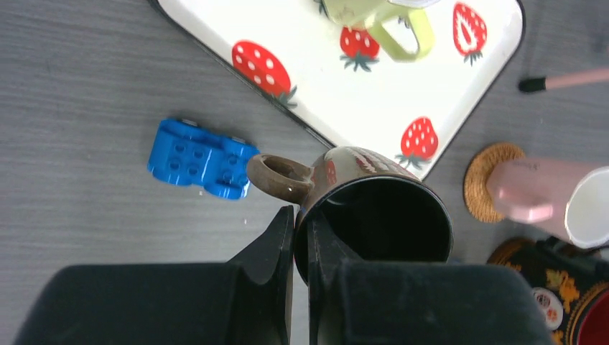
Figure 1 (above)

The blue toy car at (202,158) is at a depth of 273 mm.
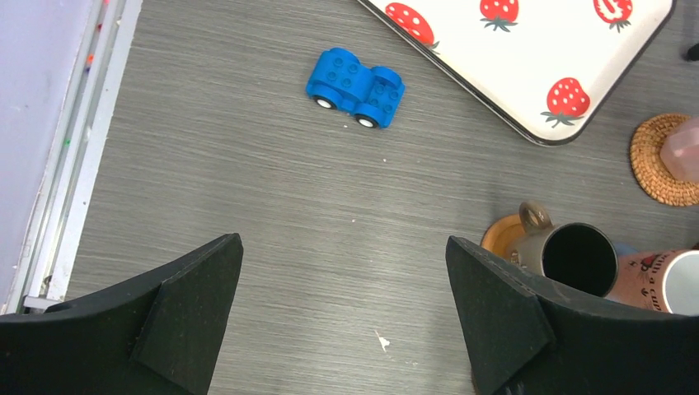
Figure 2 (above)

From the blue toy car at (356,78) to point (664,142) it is 340 mm.
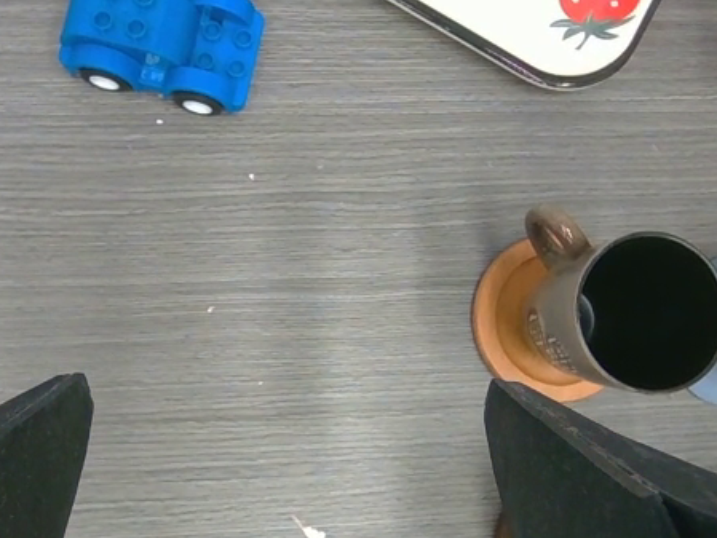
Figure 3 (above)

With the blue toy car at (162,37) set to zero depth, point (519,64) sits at 50 mm.
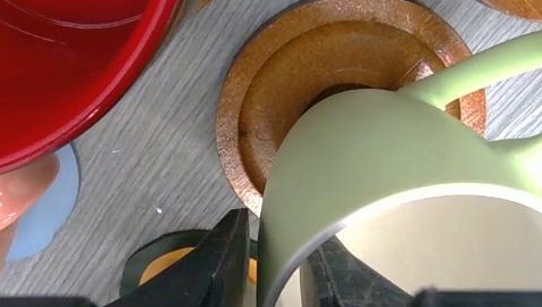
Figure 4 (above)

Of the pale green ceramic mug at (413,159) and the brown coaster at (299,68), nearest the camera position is the pale green ceramic mug.
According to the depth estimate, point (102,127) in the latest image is 207 mm from the camera.
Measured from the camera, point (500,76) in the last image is 134 mm away.
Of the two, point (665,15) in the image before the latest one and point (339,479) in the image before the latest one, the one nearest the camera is point (339,479) in the image before the latest one.
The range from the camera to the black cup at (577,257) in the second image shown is 319 mm.
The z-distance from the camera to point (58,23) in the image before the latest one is 354 mm.
